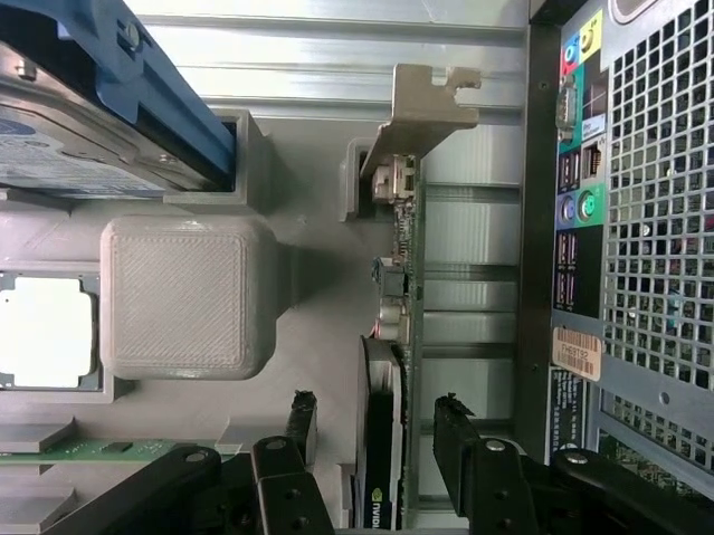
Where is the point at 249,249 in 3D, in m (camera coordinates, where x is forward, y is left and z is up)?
(0.075, 0.018, 0.003)

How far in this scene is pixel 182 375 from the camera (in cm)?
7.5

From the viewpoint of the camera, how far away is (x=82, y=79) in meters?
0.080

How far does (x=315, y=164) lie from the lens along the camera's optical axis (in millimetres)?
214

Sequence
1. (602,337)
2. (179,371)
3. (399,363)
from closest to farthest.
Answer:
(179,371) < (399,363) < (602,337)

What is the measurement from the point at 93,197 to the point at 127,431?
113mm

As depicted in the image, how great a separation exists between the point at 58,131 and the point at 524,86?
0.644 feet

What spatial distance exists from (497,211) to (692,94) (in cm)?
10.1

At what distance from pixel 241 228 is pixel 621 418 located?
0.187 m

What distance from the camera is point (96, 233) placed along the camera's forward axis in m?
0.209

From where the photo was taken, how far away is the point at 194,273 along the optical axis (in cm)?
7.4

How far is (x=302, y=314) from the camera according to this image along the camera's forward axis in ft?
0.704

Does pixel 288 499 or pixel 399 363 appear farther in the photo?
pixel 399 363

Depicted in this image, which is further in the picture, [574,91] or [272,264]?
[574,91]

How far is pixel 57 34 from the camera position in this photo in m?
0.070

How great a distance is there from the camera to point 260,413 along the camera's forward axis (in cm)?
21.4

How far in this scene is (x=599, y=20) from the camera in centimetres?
17.7

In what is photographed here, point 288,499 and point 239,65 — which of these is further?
point 239,65

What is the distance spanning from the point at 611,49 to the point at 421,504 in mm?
223

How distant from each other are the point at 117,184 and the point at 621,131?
0.190 m

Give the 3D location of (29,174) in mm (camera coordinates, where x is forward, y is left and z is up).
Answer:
(150, 113, 32)

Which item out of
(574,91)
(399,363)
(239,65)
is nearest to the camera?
(399,363)

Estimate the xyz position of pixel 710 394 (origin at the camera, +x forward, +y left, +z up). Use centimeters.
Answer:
(11.8, -9.6, -3.5)
